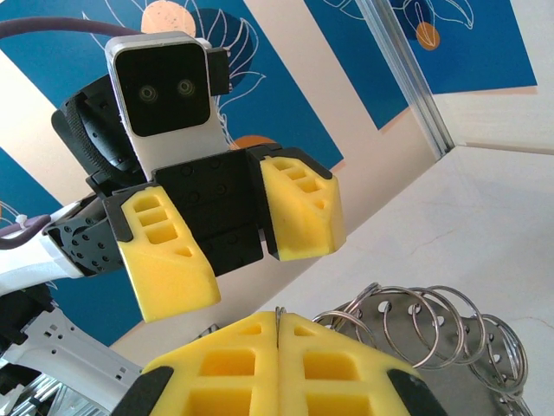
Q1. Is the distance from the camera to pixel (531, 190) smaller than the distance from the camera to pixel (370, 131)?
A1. Yes.

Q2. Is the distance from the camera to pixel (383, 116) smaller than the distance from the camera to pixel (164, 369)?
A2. No.

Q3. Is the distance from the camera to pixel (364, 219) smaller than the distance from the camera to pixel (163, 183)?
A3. No.

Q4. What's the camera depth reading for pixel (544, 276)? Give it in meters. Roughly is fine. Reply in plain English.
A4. It's roughly 0.44 metres from the lens.

